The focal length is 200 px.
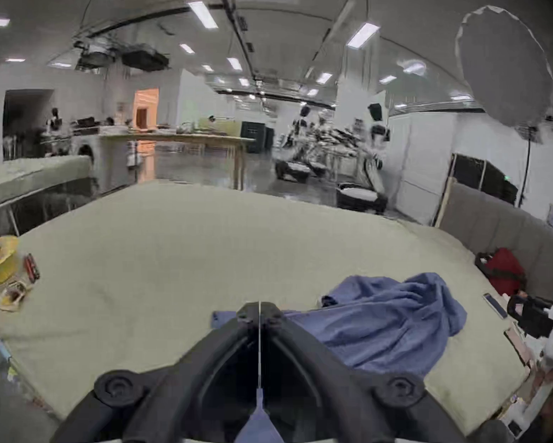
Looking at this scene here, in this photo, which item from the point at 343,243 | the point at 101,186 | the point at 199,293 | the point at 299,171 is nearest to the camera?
the point at 199,293

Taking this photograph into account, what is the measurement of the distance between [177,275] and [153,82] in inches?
307.74

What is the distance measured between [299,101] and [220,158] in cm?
395.5

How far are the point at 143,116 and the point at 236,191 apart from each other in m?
7.359

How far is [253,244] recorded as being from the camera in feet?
1.949

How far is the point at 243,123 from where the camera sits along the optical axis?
7.470 m

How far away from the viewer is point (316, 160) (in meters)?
4.985

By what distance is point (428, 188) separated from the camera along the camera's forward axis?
2.429m

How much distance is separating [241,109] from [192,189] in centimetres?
764.8

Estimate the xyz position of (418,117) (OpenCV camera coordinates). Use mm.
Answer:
(2374, -1664, 2513)

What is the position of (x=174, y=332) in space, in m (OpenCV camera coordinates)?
(-0.164, 0.185, 0.272)

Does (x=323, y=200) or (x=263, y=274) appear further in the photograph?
(x=323, y=200)

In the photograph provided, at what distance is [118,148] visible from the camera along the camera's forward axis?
6.129ft

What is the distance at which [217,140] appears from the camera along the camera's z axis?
1.688 metres

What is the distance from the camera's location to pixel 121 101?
4.823m

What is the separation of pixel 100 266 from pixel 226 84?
28.368 feet

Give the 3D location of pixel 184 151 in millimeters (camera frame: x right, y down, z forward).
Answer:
(-3129, -2423, 6174)

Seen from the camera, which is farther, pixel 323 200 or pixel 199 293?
pixel 323 200

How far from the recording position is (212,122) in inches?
258.72

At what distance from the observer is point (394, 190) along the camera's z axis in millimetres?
3241

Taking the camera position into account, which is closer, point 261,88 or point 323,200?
point 323,200

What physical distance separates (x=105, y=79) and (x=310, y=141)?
7.307 meters

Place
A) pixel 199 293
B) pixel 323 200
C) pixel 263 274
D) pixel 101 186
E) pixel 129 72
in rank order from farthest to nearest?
pixel 129 72, pixel 323 200, pixel 101 186, pixel 263 274, pixel 199 293
